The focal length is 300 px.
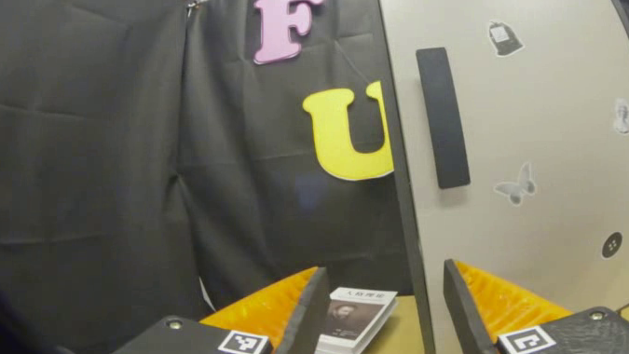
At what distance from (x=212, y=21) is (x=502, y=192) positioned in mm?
1285

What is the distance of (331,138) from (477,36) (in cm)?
66.7

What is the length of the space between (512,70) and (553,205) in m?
0.201

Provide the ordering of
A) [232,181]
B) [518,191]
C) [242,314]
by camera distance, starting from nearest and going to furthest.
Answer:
[242,314] < [518,191] < [232,181]

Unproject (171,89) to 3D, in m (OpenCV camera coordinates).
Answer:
(-0.581, -0.348, 1.035)

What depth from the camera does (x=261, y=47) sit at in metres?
1.017

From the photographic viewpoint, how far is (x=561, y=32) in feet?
0.780

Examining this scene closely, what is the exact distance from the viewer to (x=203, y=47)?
1.077 metres

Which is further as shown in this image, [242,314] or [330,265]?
[330,265]

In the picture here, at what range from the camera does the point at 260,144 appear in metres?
1.009

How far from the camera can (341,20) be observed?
3.070ft

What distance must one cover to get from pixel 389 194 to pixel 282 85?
0.553 metres

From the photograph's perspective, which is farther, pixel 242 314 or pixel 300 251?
pixel 300 251

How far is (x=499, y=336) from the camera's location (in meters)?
0.071

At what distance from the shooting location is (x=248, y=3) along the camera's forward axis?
1045 mm

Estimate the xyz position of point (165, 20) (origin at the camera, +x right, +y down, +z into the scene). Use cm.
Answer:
(-68.5, -68.7, 98.6)

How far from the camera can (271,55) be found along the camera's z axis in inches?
39.54

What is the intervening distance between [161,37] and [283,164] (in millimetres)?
780

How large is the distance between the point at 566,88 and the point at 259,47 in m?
1.032

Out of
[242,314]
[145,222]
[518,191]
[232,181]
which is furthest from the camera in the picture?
[232,181]

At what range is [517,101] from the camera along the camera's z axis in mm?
276

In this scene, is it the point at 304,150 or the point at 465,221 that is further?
the point at 304,150

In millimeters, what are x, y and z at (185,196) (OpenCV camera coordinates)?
(-481, 98, 1040)
